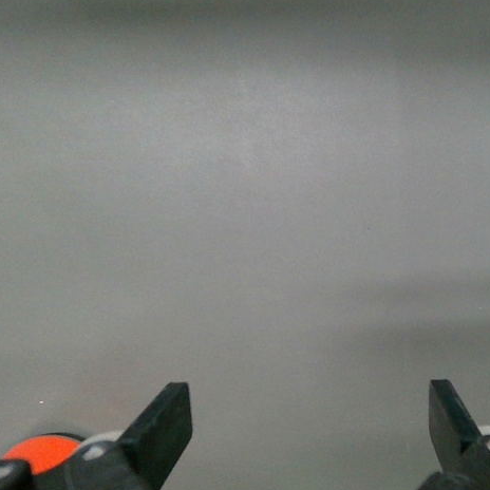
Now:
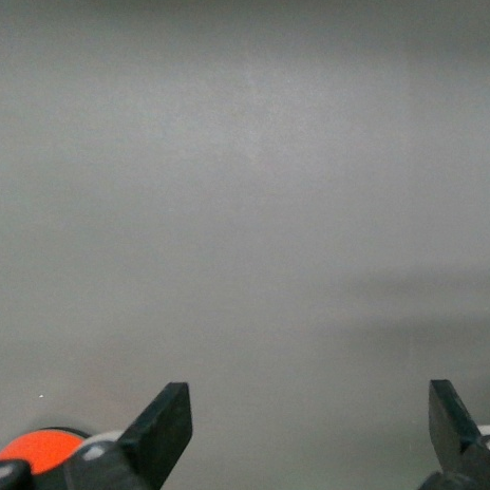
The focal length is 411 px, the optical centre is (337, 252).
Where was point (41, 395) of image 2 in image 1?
[42, 401]
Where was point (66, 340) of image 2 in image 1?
[66, 346]
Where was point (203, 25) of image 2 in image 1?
[196, 35]
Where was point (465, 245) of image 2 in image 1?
[457, 246]
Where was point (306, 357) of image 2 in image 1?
[303, 359]
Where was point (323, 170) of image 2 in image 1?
[316, 174]
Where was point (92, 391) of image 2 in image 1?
[92, 396]
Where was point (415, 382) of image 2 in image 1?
[414, 383]
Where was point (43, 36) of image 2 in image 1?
[40, 49]
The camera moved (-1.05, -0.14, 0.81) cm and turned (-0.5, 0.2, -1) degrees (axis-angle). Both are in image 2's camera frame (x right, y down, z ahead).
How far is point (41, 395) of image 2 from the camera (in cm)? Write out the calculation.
Match in image 1: (42, 401)
Lens distortion: small
Without the rotation = (42, 401) rotated by (0.5, -0.2, 1) degrees = (38, 392)
Shift in x = 38 - 41 = -3 px, too small to triangulate
Estimated depth: about 61.5 cm
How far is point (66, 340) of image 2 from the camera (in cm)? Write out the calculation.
Match in image 1: (66, 346)
Lens distortion: small
Without the rotation = (66, 346) rotated by (0.5, -0.2, 1) degrees = (63, 338)
Shift in x = 63 - 66 = -3 px, too small to triangulate
Estimated depth: about 60.0 cm
